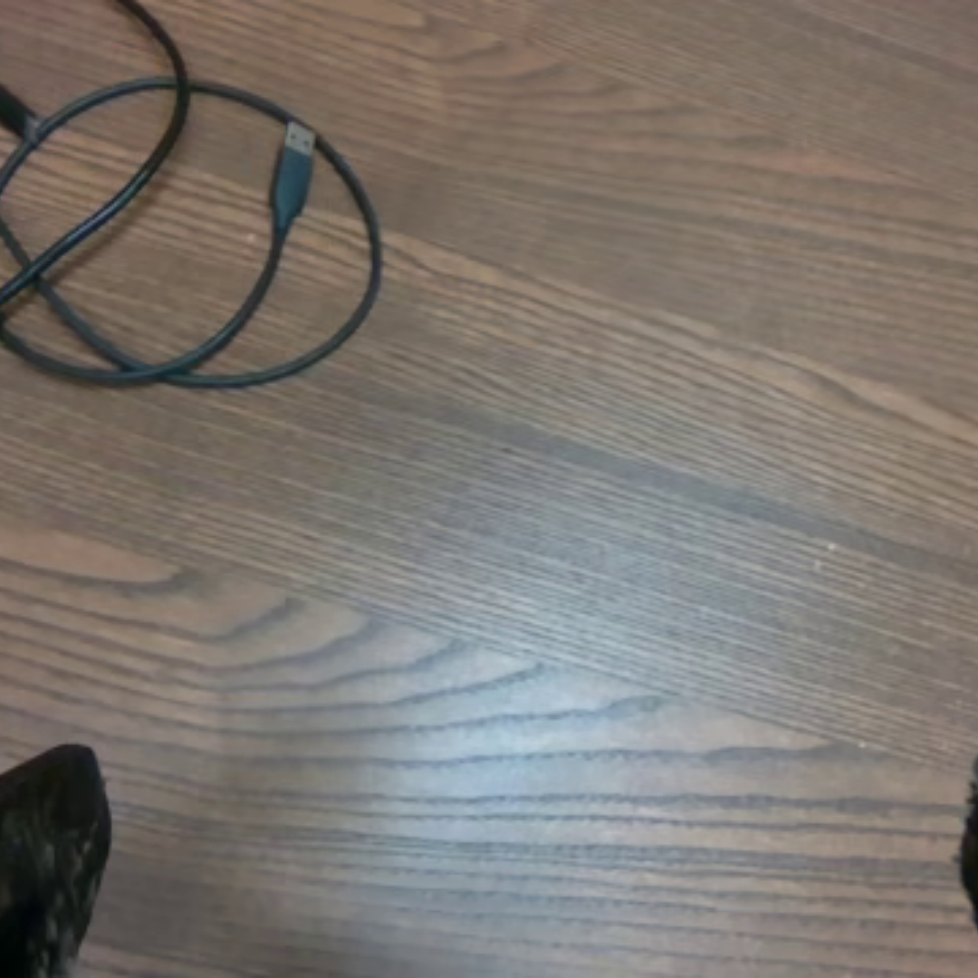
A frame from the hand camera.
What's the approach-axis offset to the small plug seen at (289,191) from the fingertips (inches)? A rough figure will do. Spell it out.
twelve inches
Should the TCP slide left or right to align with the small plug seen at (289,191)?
left
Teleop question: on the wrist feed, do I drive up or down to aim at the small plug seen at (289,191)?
up
